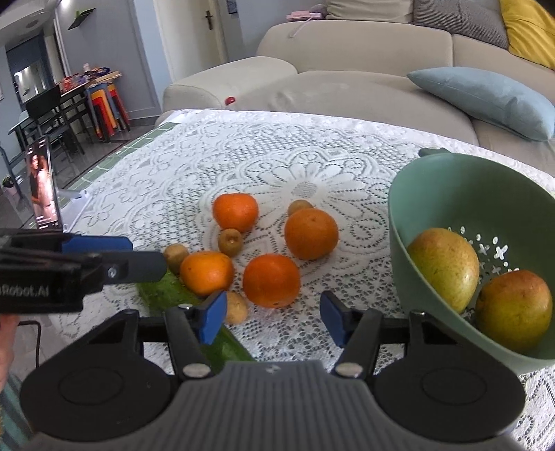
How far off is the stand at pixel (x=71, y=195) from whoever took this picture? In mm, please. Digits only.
372
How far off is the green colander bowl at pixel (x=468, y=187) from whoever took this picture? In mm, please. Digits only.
192
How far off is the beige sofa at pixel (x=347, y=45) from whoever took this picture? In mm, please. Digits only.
930
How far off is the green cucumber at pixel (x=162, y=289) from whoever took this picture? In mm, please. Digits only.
177
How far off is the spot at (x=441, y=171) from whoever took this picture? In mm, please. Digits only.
189
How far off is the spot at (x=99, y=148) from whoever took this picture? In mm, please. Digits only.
2151
